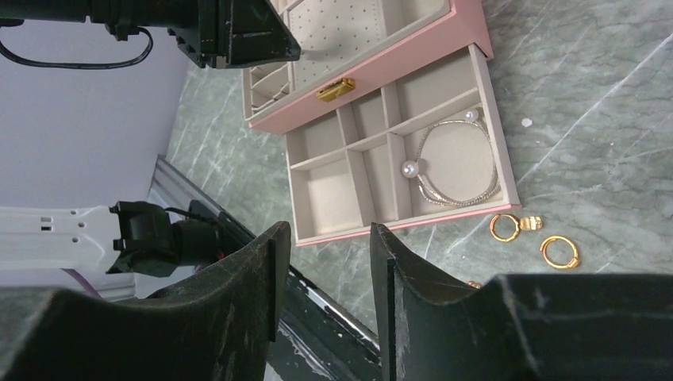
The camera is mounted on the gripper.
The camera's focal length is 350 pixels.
**Question:** Measure the gap from the fingertips to the drawer located at (354, 144). Use centimetres.
**Answer:** 18.6 cm.

